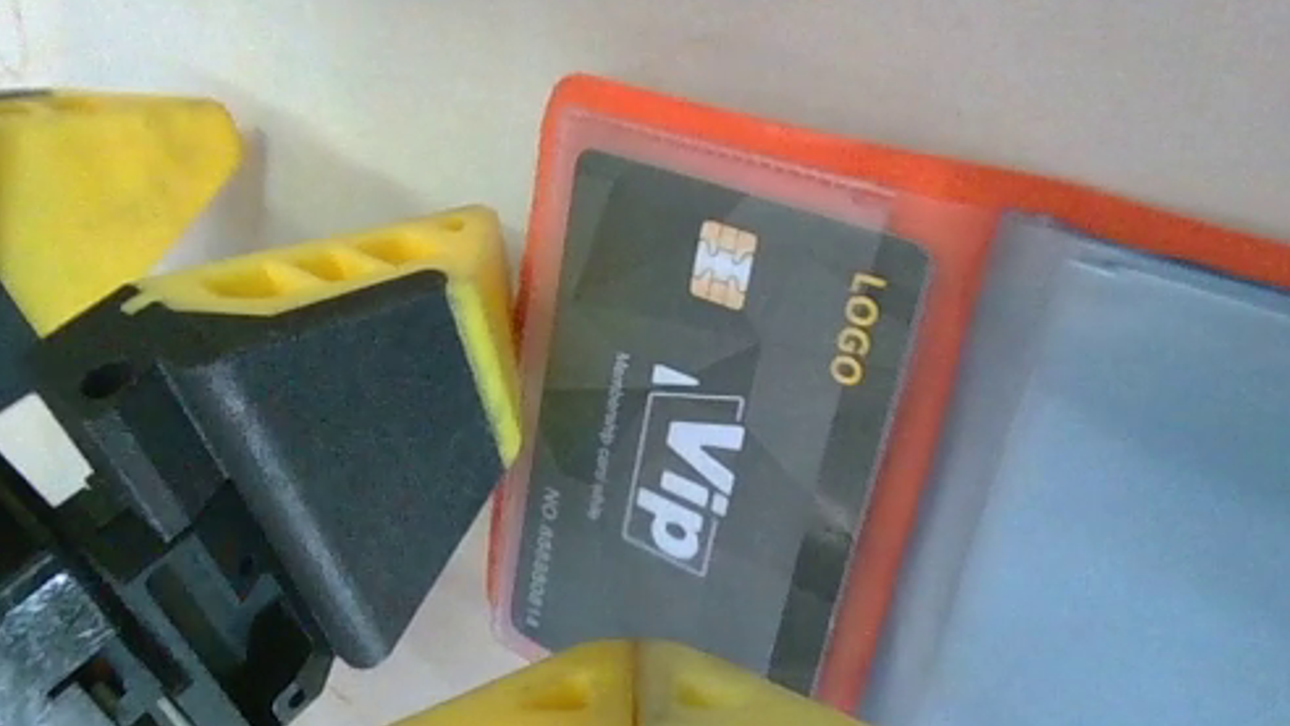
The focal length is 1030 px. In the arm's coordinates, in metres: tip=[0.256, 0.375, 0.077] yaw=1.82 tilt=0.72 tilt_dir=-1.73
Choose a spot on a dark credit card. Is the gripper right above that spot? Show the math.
Dark credit card: at (732, 328)
Where the gripper would land: (923, 492)
Gap right in the picture ≈ -0.031 m
Gap up in the picture ≈ 0.019 m
Picture right, in the arm's axes = (cos(yaw), sin(yaw)) = (cos(1.82), sin(1.82)) = (-0.247, 0.969)
Picture up, in the arm's axes = (-sin(yaw), cos(yaw)) = (-0.969, -0.247)
Move = gap right × picture right + gap up × picture up = -0.031 × (-0.247, 0.969) + 0.019 × (-0.969, -0.247) = (-0.011, -0.035) m
Target = tip + move = (0.256, 0.375) + (-0.011, -0.035) = (0.245, 0.340) m
Distance to move = √((-0.011)² + (-0.035)²) = 0.037 m
Lined up (within 0.02 m)? 0.037 ≥ 0.02, so no
